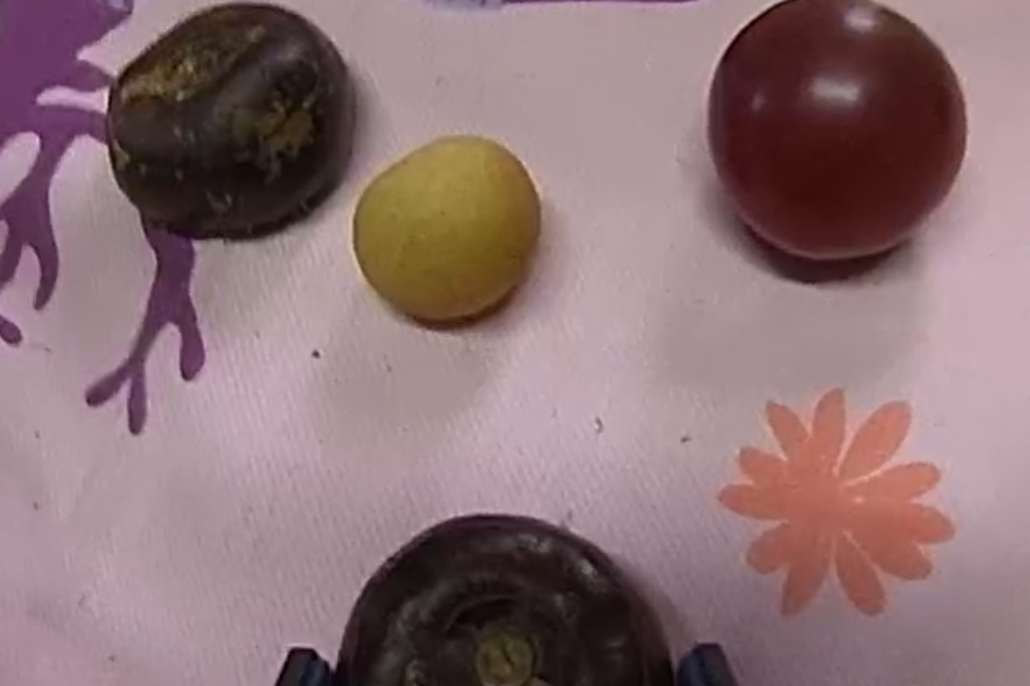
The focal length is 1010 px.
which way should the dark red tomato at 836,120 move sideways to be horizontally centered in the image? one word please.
left
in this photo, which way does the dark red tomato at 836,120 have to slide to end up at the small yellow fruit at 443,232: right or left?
left
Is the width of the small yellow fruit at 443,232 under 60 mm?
yes
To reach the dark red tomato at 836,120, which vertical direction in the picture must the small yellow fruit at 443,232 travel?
up
